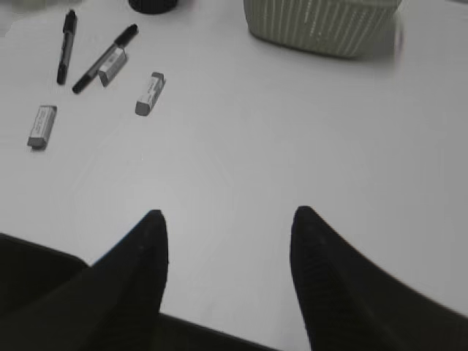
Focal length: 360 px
1. How much more must the gripper move forward for its fingers to be level with the pens? Report lengths in centimetres.
~38.2 cm
2. Tell me which way, left or right, the TCP should go for the pens.
left
3. In which lateral direction, left or right, does the basket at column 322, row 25 sit relative to the gripper?
right
4. gripper to the erasers: go left or go right?
left
